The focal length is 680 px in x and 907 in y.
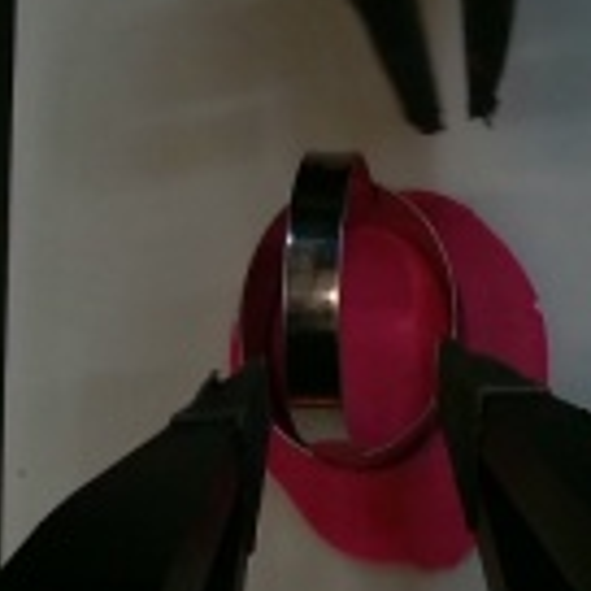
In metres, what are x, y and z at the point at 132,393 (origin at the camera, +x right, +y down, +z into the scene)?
(-0.052, 0.024, 0.221)

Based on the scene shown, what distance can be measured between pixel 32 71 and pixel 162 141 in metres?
0.059

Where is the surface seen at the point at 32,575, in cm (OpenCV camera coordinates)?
(-2.9, 2.3, 7.6)

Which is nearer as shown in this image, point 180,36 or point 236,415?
point 236,415

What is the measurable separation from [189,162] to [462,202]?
3.59 inches

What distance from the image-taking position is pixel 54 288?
234 millimetres

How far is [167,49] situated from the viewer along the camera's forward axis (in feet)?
0.793

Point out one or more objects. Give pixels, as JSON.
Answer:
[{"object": "dough", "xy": [393, 336]}, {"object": "cutter", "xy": [341, 310]}]

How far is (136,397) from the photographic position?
0.722 ft

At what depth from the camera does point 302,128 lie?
22.5cm

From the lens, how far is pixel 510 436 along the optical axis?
103mm

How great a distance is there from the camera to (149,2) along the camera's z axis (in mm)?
247

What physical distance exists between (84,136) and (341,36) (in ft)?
0.308

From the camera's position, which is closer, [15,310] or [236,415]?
[236,415]

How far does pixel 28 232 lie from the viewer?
24.1 cm

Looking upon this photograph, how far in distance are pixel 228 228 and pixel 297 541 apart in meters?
0.078

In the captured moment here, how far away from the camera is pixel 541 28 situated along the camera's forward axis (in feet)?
0.696
